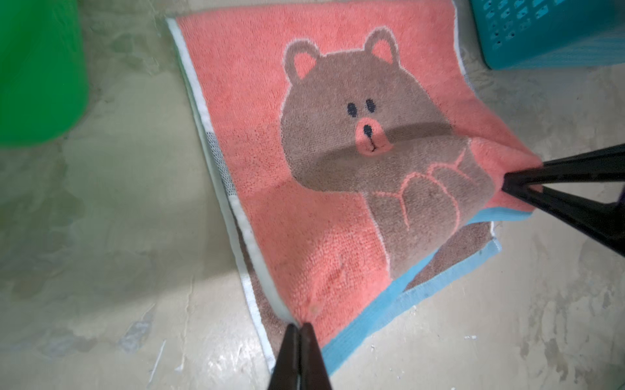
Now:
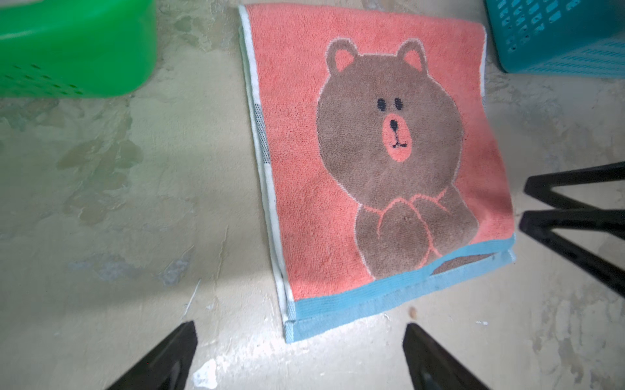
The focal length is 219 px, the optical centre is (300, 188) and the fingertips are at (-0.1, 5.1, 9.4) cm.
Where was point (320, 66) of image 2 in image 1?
[278, 77]
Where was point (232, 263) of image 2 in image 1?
[201, 316]
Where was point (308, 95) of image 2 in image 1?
[268, 114]
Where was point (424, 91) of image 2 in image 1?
[397, 86]
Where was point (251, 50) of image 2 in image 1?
[192, 71]
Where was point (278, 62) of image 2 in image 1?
[228, 80]
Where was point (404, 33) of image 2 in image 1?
[369, 22]
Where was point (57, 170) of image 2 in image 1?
out of view
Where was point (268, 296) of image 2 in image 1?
[244, 346]
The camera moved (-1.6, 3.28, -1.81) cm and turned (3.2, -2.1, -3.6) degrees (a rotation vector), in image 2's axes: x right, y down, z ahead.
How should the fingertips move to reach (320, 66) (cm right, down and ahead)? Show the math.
In image 1: (278, 77)
Lens distortion: small, but non-square pixels can throw off triangulation
Depth by eye ≈ 19.7 cm
Right of the camera ≈ 1.8 cm
Down from the camera ≈ -10.3 cm
Offset = (right, down, depth) - fingertips = (1.8, -10.3, 19.7) - (-0.1, 5.1, 9.4) = (1.9, -15.4, 10.3) cm
Would the fingertips close on that exact spot? no
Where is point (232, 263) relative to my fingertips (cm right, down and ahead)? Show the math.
In image 1: (201, 316)
Lens distortion: small
Without the rotation = (201, 316) rotated by (-3.2, 2.1, 3.6) degrees = (199, 324)
Shift in y = 324 - 263 = 61 px
Pixels from centre = 324 - 188 = 136 px
Depth = (focal length · move down - pixels from centre · move ahead) / shift = (219 · 3.28 - 136 · (-1.81)) / 61 = (718.32 - (-246.16)) / 61 = 964.48 / 61 = 15.8 cm
Right of the camera ≈ -4.9 cm
Down from the camera ≈ 5.0 cm
Offset = (right, down, depth) - fingertips = (-4.9, 5.0, 15.8) - (-0.1, 5.1, 9.4) = (-4.8, -0.1, 6.4) cm
Would the fingertips close on that exact spot? no
